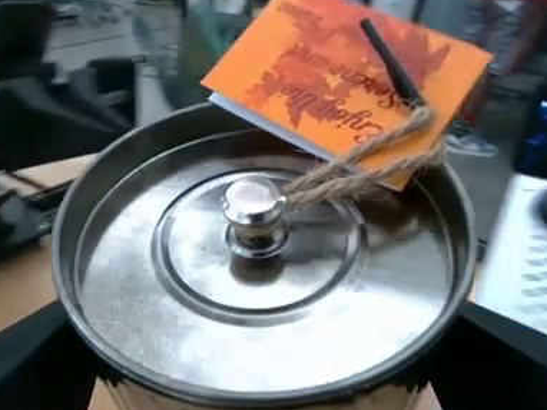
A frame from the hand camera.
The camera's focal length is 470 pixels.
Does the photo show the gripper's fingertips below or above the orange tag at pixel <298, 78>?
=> below
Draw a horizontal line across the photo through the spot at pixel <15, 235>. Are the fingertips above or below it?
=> below
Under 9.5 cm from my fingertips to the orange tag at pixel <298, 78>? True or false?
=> true
